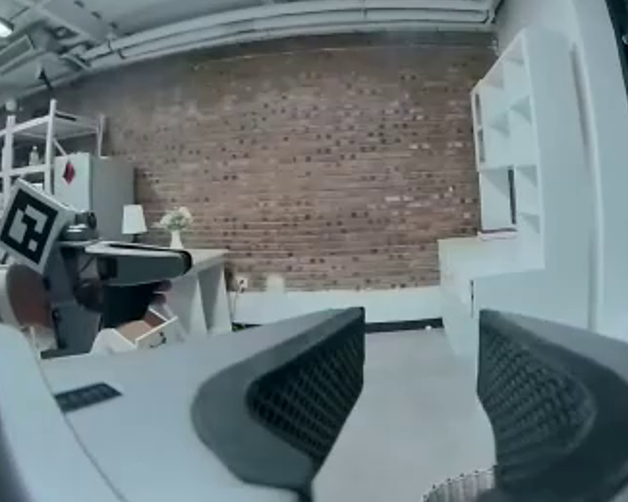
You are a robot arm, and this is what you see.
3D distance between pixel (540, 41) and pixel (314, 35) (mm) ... 1914
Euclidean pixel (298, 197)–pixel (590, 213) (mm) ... 2052
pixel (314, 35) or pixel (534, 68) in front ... pixel (534, 68)
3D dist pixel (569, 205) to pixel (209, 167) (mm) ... 2676
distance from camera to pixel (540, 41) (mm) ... 820
